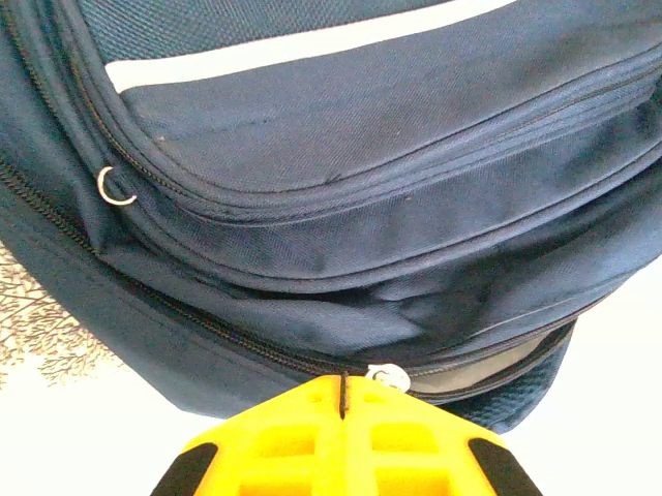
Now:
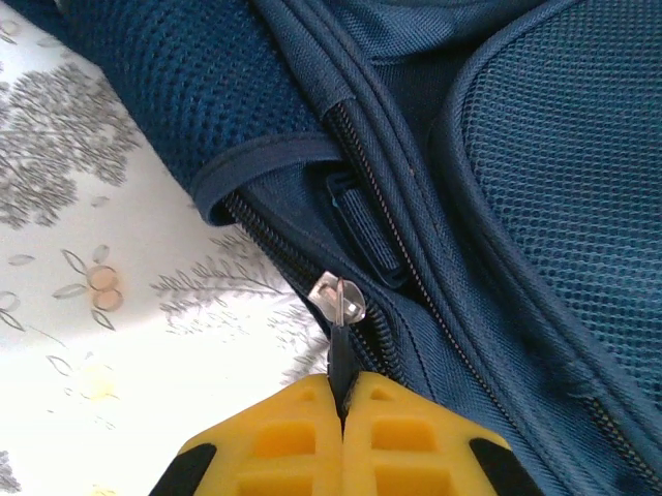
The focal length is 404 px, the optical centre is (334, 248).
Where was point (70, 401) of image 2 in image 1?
out of view
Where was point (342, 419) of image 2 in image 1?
on the gripper
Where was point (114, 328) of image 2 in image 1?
out of view
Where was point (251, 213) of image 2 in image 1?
moved
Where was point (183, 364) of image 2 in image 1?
out of view
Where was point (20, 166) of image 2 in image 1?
out of view
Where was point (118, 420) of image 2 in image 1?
out of view
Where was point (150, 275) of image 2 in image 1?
out of view
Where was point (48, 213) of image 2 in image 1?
out of view
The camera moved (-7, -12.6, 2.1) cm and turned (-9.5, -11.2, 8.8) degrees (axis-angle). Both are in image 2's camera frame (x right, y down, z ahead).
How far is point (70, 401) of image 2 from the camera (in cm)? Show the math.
In image 1: out of view, so can't triangulate
Depth by eye ≈ 14.2 cm
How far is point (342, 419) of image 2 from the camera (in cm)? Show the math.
In image 1: it moves with the camera, so can't triangulate
Depth by eye ≈ 7.1 cm
